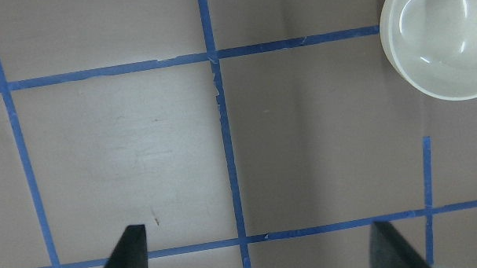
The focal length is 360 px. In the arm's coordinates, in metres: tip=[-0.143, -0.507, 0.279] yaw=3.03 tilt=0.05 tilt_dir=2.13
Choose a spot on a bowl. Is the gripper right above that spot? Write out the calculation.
Bowl: pixel (428, 13)
Where the gripper would land: (233, 114)
Offset right in the picture ≈ 0.223 m
Offset up in the picture ≈ 0.111 m
Picture right, in the arm's axes = (cos(yaw), sin(yaw)) = (cos(3.03), sin(3.03)) = (-0.994, 0.111)
Picture up, in the arm's axes = (-sin(yaw), cos(yaw)) = (-0.111, -0.994)
Move = offset right × picture right + offset up × picture up = 0.223 × (-0.994, 0.111) + 0.111 × (-0.111, -0.994) = (-0.234, -0.086) m
Target = tip + move = (-0.143, -0.507) + (-0.234, -0.086) = (-0.377, -0.593) m
Distance to move = √((-0.234)² + (-0.086)²) = 0.249 m
Lined up (within 0.02 m)? 0.249 ≥ 0.02, so no
